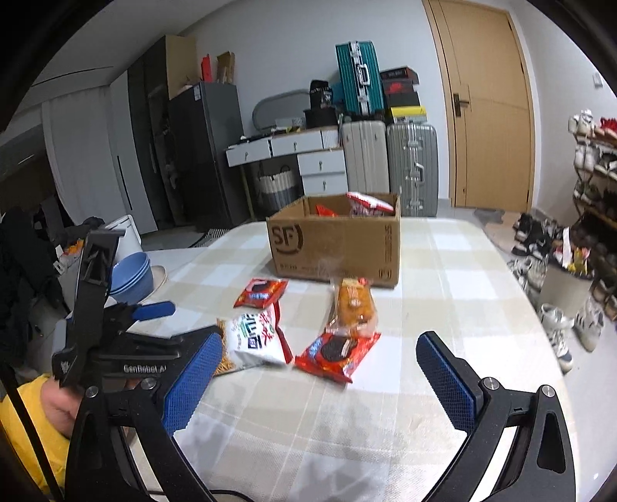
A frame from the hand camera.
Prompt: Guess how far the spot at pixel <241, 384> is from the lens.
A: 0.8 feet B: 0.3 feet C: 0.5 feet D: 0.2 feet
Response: A

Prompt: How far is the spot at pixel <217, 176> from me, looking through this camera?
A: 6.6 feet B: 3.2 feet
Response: A

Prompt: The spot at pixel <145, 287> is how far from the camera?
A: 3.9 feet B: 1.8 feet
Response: B

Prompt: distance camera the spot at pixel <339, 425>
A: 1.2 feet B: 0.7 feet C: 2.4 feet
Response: B

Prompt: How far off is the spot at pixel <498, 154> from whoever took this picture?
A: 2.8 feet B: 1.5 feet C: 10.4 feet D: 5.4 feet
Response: D

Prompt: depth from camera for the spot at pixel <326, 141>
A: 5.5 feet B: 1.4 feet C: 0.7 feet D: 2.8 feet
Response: A

